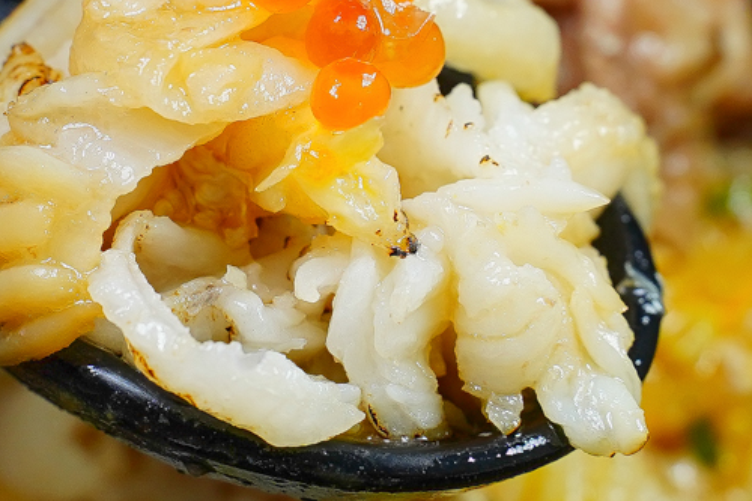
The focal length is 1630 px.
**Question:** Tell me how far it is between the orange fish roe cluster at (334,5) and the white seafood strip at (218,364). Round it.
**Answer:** The distance is about 0.02 m.

